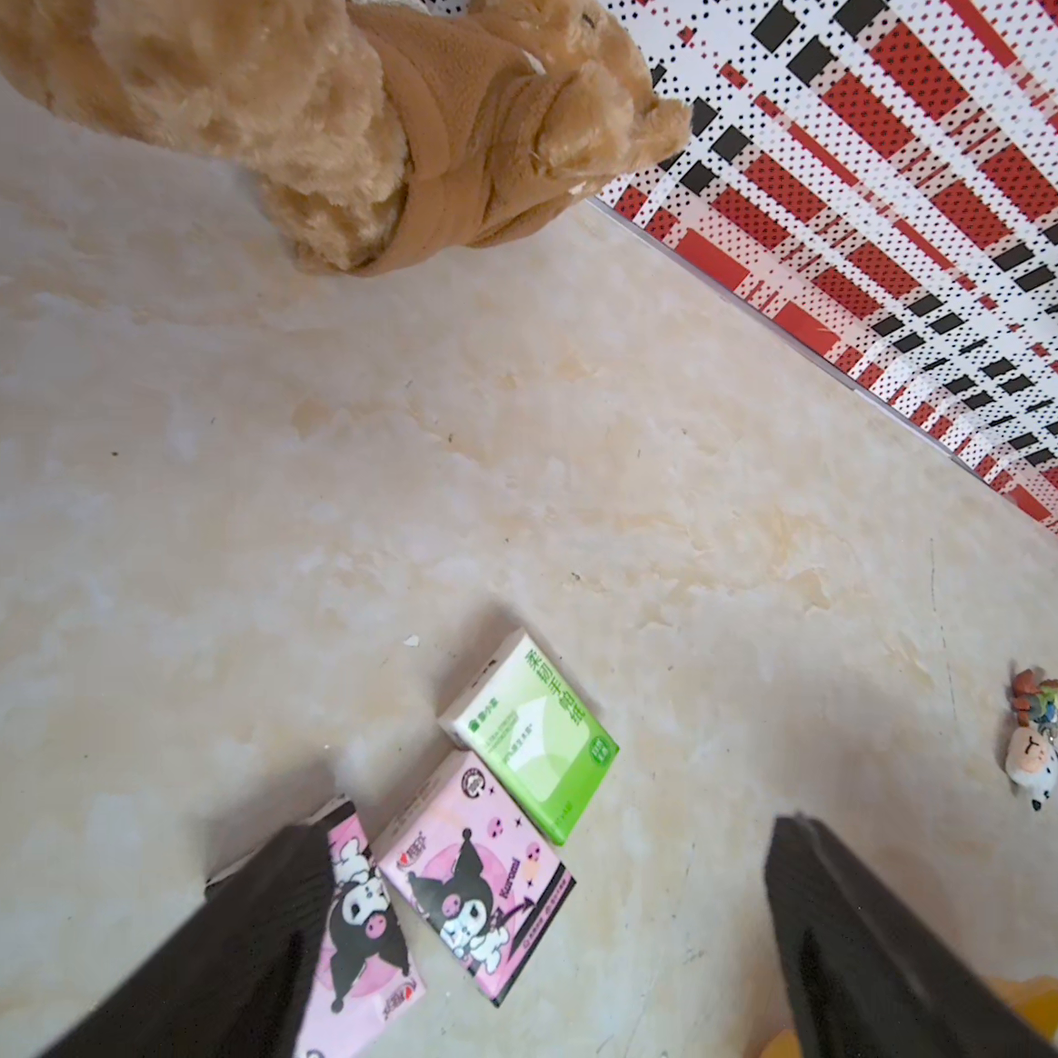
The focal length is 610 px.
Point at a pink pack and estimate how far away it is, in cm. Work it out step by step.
Location: (469, 863)
Edges: (414, 799), (537, 941)
Span in the image = √((537 − 414)² + (941 − 799)²) = 188 px
Actual span ≈ 7.5 cm
Distance = focal length × actual span ÷ span in the image = 610 × 7.5 ÷ 188 = 24.3 cm
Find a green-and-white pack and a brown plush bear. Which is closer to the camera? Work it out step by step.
Green-and-white pack: at (517, 714), depth ≈ 27.4 cm
Brown plush bear: at (421, 132), depth ≈ 24.7 cm
Compare the depths: 24.7 < 27.4
Closer: brown plush bear
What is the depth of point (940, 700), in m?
0.490
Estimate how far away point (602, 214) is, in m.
0.452
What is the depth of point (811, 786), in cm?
39.0
